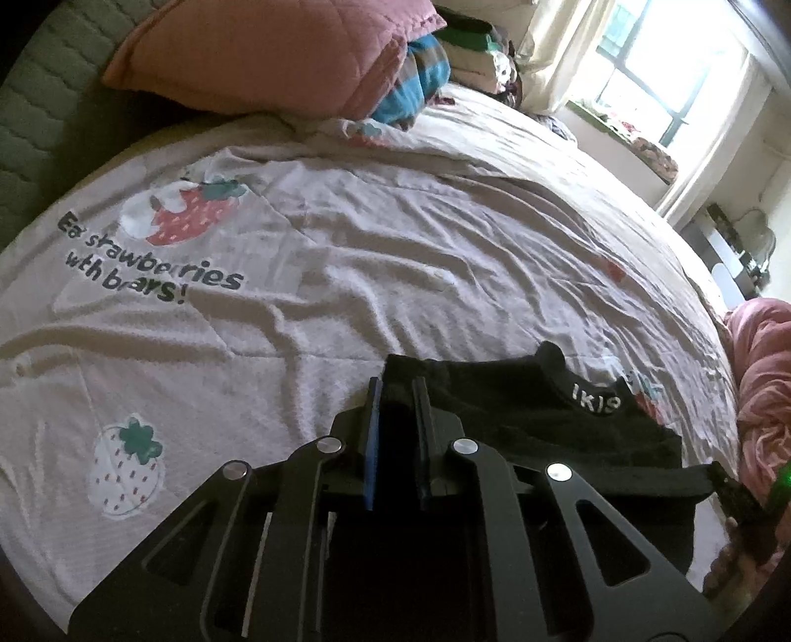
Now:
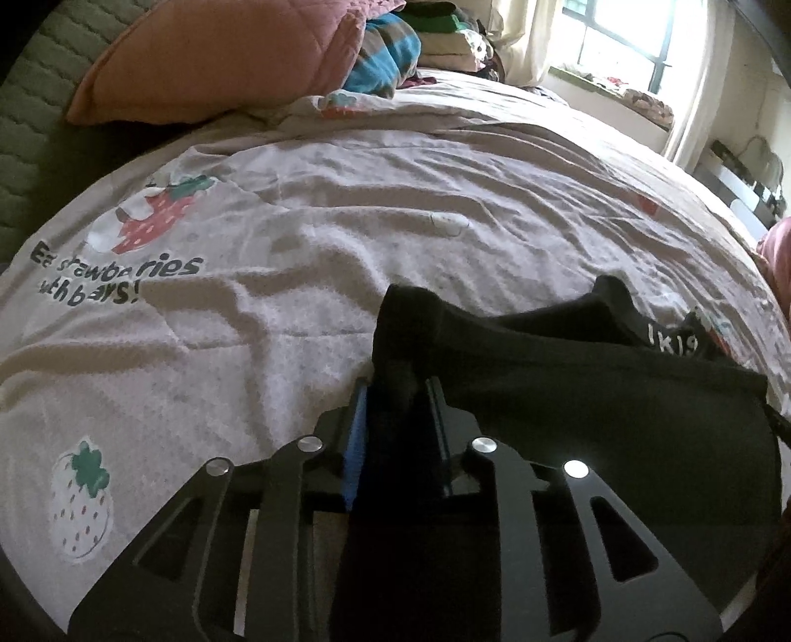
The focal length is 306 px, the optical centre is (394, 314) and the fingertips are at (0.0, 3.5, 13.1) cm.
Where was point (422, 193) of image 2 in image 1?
[422, 248]
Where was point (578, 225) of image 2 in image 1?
[543, 288]
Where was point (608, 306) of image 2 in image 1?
[541, 367]
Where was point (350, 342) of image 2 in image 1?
[355, 365]
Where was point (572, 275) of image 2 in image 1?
[524, 335]
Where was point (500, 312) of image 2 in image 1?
[462, 359]
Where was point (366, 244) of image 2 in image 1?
[373, 289]
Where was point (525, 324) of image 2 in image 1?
[478, 373]
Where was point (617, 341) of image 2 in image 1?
[543, 394]
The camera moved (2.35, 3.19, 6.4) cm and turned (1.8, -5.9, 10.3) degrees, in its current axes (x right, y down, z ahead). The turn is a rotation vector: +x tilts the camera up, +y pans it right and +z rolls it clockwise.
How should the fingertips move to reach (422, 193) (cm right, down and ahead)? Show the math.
Match in image 1: (422, 248)
Lens distortion: too large to triangulate
Depth by eye ≈ 22.8 cm
Right of the camera ≈ 2.2 cm
Down from the camera ≈ -9.6 cm
Offset = (right, down, depth) − fingertips = (2.2, -9.6, 22.8) − (0.0, 3.5, 13.1) = (2.2, -13.1, 9.7) cm
Would the fingertips close on that exact spot? no
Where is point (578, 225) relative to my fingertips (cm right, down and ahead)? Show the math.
Match in image 1: (543, 288)
Lens distortion: too large to triangulate
Depth by eye ≈ 24.3 cm
Right of the camera ≈ 17.5 cm
Down from the camera ≈ -8.5 cm
Offset = (right, down, depth) − fingertips = (17.5, -8.5, 24.3) − (0.0, 3.5, 13.1) = (17.5, -12.0, 11.2) cm
Would the fingertips close on that exact spot? no
